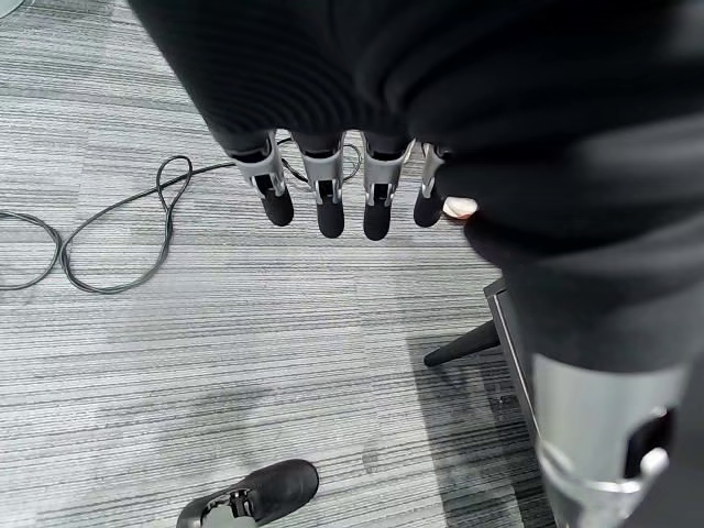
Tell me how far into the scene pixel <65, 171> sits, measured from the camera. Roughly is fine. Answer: around 55 centimeters
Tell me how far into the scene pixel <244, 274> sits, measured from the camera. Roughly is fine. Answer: around 56 centimeters
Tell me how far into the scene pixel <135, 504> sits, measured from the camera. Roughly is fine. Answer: around 42 centimeters
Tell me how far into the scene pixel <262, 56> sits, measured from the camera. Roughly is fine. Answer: around 7 centimeters
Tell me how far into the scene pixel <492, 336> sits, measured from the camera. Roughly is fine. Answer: around 42 centimeters
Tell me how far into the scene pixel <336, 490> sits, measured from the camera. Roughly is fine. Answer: around 48 centimeters
